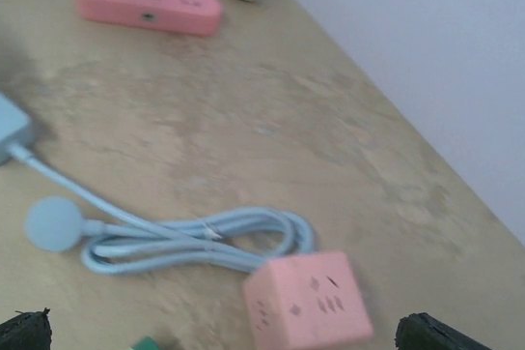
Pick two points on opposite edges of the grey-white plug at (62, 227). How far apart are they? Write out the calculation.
Physical span ≈ 3.4 cm
Edge pixels: (47, 250), (77, 206)
Span in pixels = √((77 − 47)² + (250 − 206)²) = 53 px
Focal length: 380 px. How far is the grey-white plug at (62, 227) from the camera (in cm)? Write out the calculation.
Depth = focal length × physical span ÷ span in pixels = 380 × 3.4 ÷ 53 = 24.4 cm
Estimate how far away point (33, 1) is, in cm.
38.7
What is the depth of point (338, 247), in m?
0.34
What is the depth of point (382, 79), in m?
0.46
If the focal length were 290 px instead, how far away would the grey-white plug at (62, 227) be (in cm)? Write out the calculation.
Depth = focal length × physical span ÷ span in pixels = 290 × 3.4 ÷ 53 = 18.6 cm
